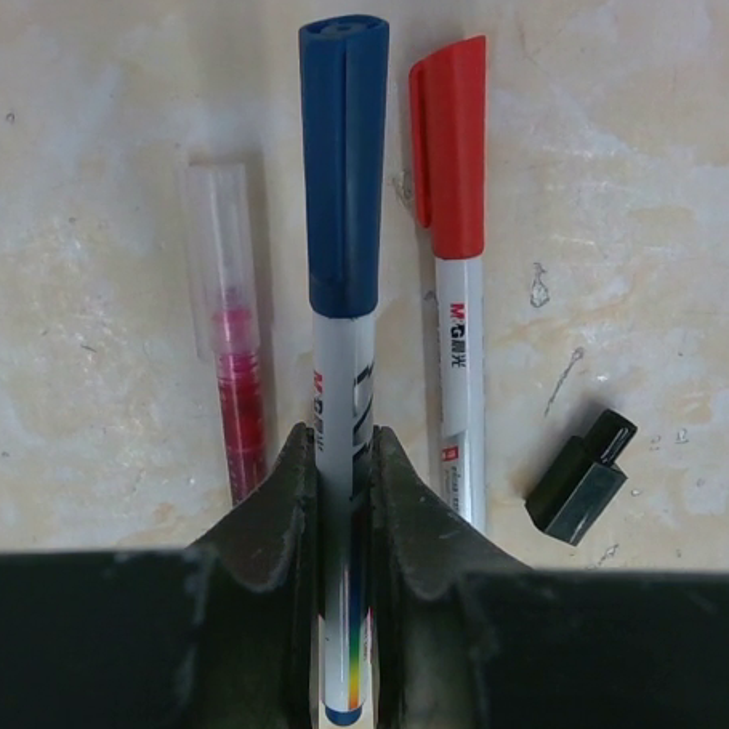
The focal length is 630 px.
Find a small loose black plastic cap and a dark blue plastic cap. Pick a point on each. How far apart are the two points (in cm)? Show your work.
Small loose black plastic cap: at (582, 478), depth ≈ 15.0 cm
Dark blue plastic cap: at (343, 170), depth ≈ 8.3 cm
Gap across the image ≈ 7.8 cm
Depth gap = 15.0 - 8.3 = 6.7 cm
Total distance = √(gap across the image² + depth gap²) = √(7.8² + 6.7²) = 10.3 cm
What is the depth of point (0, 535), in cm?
16.5
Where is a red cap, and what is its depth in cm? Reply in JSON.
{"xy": [452, 218], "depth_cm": 12.8}
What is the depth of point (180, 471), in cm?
15.9
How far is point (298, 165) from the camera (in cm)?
13.2
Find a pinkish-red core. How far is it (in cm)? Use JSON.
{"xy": [236, 346], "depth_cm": 14.5}
